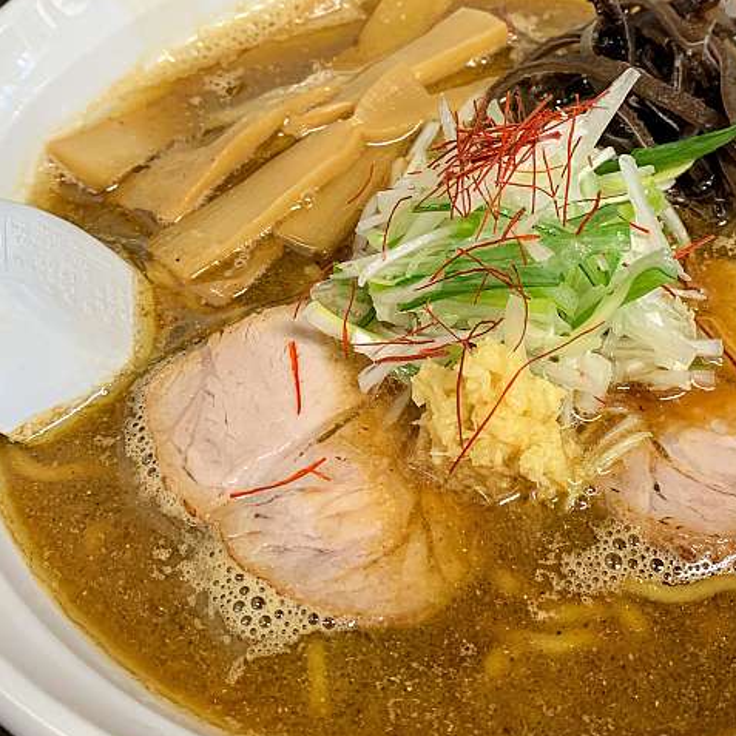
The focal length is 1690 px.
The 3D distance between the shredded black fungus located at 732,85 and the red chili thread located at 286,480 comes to 0.131 m.
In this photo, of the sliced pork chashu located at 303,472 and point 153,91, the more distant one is point 153,91.
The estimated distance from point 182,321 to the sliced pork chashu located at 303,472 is 0.048 m.
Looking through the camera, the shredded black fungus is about 0.375 m away.
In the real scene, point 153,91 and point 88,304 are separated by 0.080 m, point to point.
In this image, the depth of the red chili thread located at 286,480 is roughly 0.333 m.
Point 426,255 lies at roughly 0.342 m from the camera.
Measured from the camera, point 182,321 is 0.361 m away.
